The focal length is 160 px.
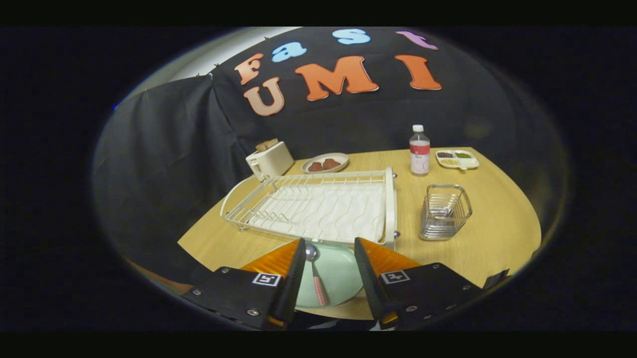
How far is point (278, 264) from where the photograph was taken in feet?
0.32

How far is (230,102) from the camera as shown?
2.596 feet

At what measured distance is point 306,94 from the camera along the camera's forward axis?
0.64 metres

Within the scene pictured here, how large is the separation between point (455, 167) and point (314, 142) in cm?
63.8

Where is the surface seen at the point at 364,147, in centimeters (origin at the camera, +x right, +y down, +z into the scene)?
(18.7, -19.7, 71.1)

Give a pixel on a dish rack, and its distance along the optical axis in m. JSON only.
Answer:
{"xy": [318, 207], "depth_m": 0.439}

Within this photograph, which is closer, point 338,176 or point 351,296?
point 351,296

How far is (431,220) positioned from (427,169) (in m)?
0.26

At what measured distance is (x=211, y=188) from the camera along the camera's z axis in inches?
36.12

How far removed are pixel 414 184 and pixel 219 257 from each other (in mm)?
603

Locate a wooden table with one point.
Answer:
[497,223]

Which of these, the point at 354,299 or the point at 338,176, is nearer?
the point at 354,299

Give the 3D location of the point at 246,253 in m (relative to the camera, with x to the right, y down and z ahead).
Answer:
(-0.195, 0.198, 0.348)

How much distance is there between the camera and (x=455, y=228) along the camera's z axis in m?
0.21

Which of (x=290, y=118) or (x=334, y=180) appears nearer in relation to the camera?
(x=334, y=180)

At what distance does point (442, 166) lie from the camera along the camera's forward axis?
44.3 centimetres

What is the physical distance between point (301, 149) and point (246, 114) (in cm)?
44.5

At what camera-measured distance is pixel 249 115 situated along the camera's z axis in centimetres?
81.2

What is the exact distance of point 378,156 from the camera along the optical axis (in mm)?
634
